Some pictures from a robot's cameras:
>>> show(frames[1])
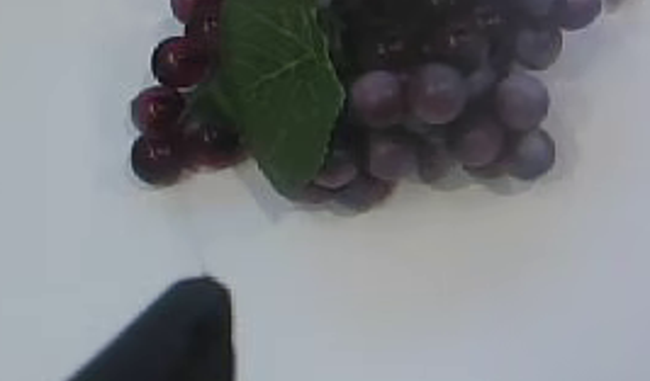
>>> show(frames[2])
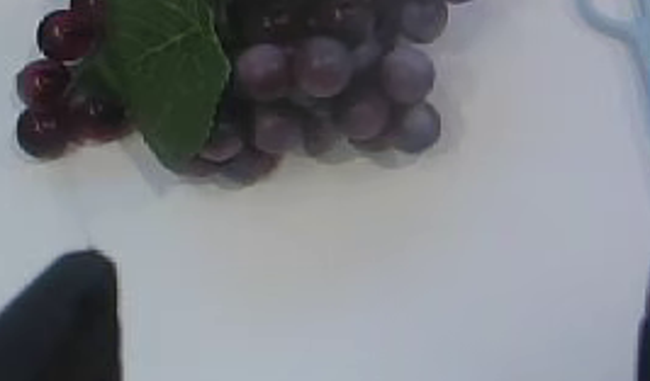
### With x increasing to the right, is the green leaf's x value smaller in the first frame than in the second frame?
No

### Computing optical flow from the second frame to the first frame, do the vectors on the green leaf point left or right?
Right

